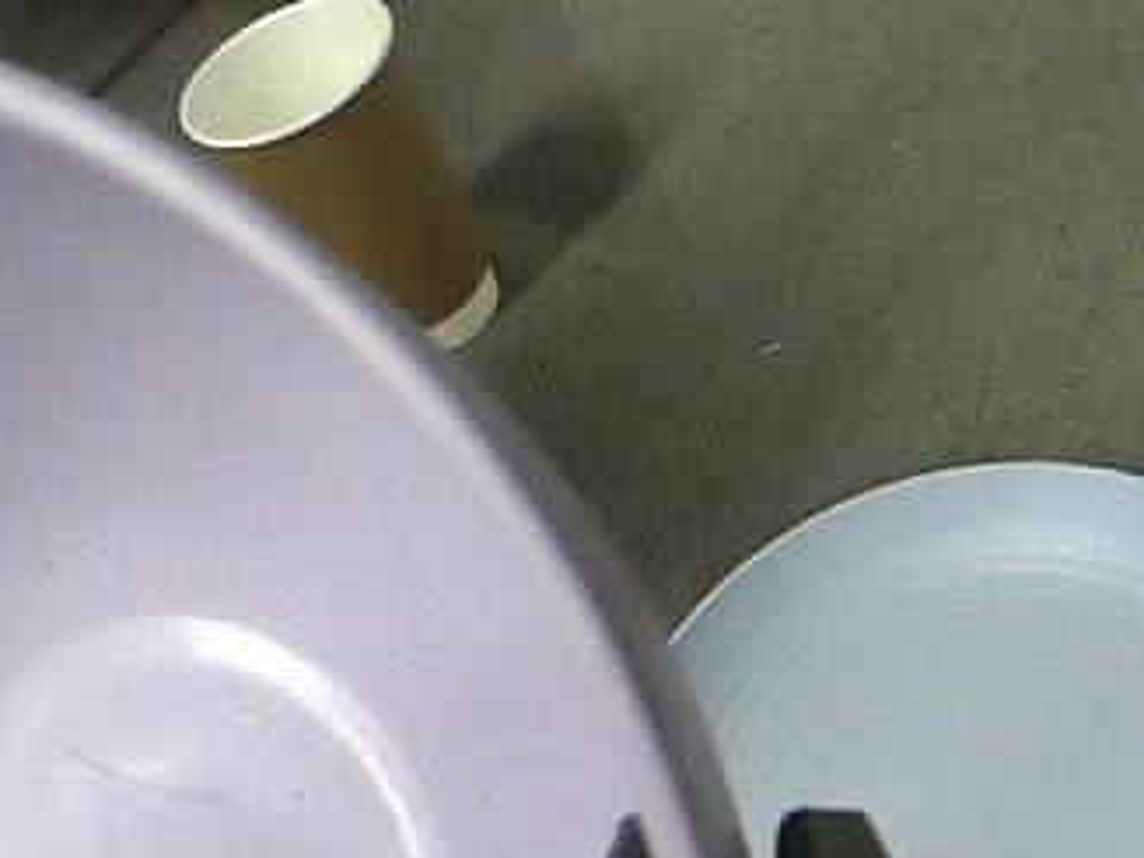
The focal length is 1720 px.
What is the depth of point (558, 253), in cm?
73.4
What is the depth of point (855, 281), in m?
0.662
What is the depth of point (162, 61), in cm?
94.9
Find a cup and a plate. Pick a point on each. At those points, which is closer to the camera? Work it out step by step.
Cup: at (306, 106), depth ≈ 67.9 cm
Plate: at (1096, 709), depth ≈ 50.0 cm
Depths: 50.0 < 67.9
Closer to the camera: plate
